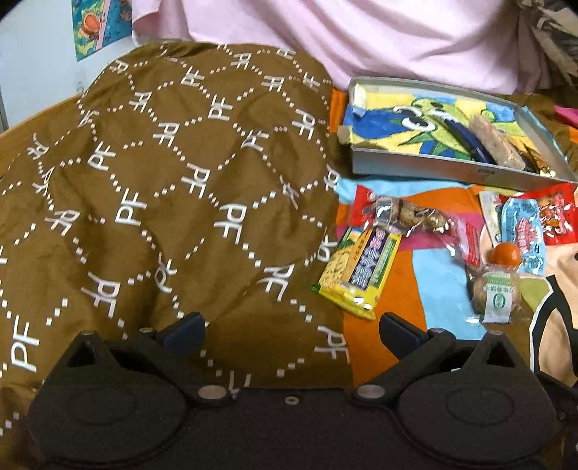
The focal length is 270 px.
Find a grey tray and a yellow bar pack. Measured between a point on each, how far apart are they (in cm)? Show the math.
Grey tray: pixel (370, 160), depth ≈ 28.6 cm
Yellow bar pack: pixel (354, 278), depth ≈ 21.5 cm
Gap across the image ≈ 13.0 cm
Depth gap = 28.6 - 21.5 = 7.1 cm
Distance = sqrt(gap across the image^2 + depth gap^2) = sqrt(13.0^2 + 7.1^2) = 14.8 cm
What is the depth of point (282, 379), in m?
0.146
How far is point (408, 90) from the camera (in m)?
0.405
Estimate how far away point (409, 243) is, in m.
0.245
